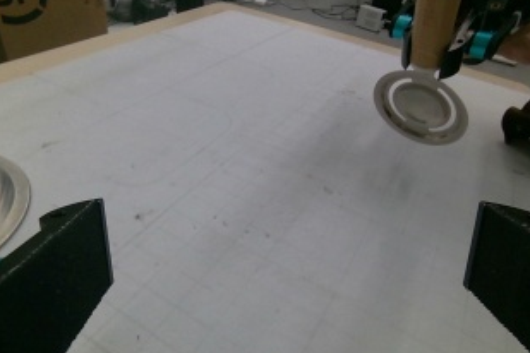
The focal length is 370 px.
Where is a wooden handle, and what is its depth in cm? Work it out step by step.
Position in the image: (426, 52)
Edges: (414, 25), (453, 30)
Size in pixels = √((453 - 414)² + (30 - 25)²) = 39 px
True size ≈ 2.2 cm
Distance from the camera = focal length · true size / size in pixels = 370 · 2.2 / 39 = 20.9 cm
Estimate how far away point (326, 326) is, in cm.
21.0
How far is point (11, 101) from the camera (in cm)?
35.3
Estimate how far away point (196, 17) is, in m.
0.681
